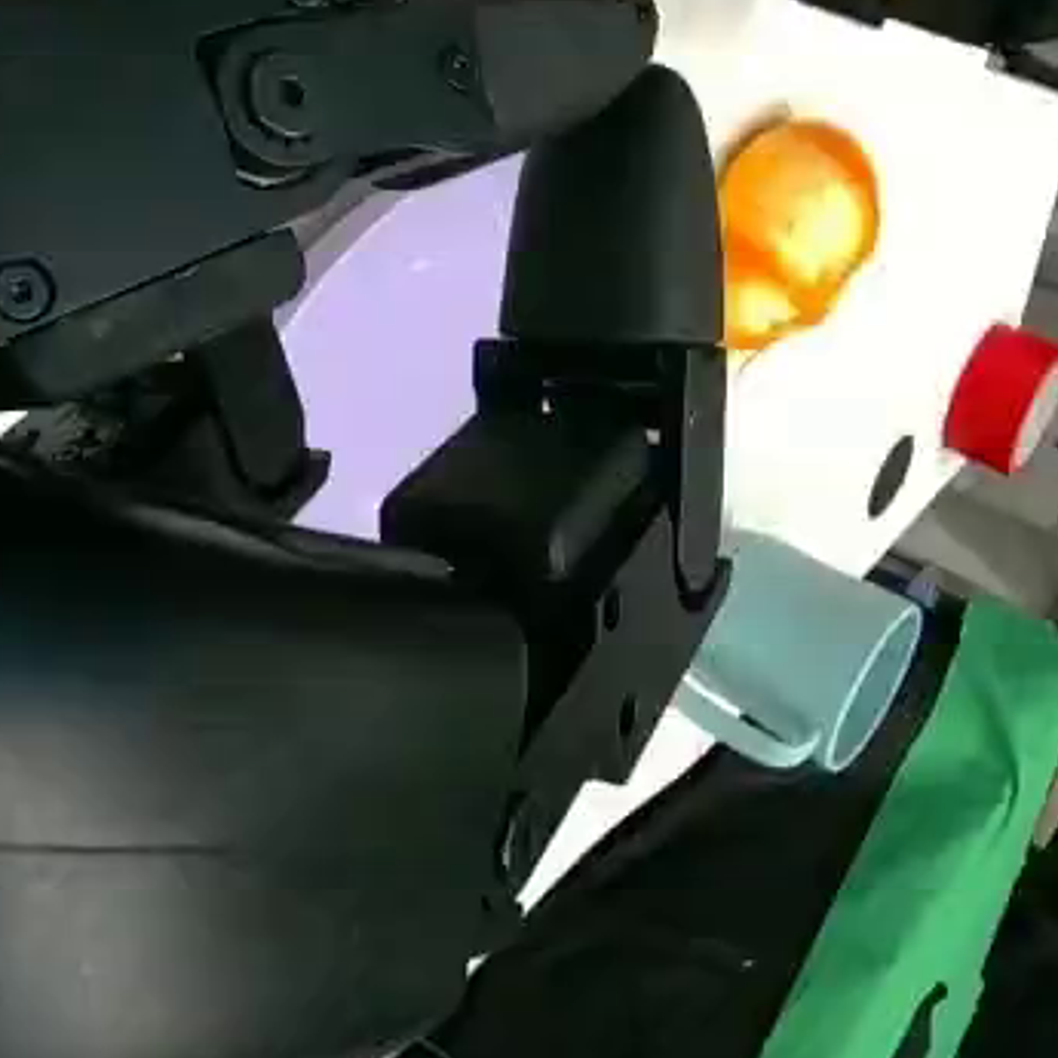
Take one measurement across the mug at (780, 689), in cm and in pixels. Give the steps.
Actual size ≈ 8.7 cm
Edge pixels: (749, 759), (833, 571)
Size in the image = √((833 - 749)² + (759 - 571)²) = 206 px
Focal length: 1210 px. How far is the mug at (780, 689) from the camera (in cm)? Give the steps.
Depth = focal length × actual size / size in the image = 1210 × 8.7 / 206 = 51.1 cm
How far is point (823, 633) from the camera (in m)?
0.485
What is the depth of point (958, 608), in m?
1.244
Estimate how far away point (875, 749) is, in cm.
107.2
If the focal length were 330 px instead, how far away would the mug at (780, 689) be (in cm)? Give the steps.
Depth = focal length × actual size / size in the image = 330 × 8.7 / 206 = 13.9 cm
